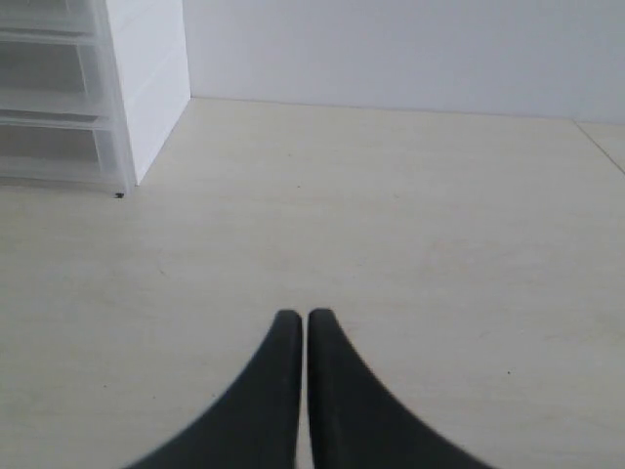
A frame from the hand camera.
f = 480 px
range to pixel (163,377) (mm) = 298
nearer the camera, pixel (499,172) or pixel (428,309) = pixel (428,309)
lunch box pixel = No lunch box in this image.
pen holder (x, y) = Not visible.
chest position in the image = (147,88)
